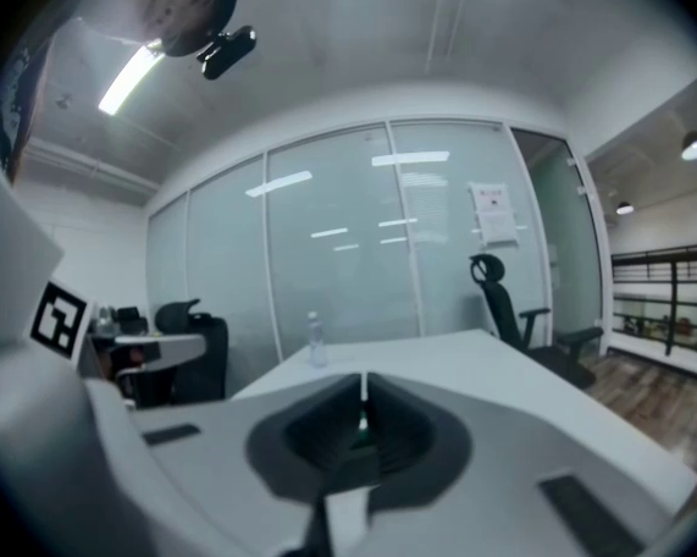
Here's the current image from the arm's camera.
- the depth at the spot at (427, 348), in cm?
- Approx. 73.4cm
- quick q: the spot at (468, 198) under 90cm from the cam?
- No
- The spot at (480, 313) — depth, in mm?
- Approx. 1078mm
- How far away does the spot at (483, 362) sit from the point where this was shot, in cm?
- Approx. 49.7cm
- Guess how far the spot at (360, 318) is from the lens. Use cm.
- Approx. 124.2cm
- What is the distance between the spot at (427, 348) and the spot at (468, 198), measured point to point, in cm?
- Approx. 110.5cm
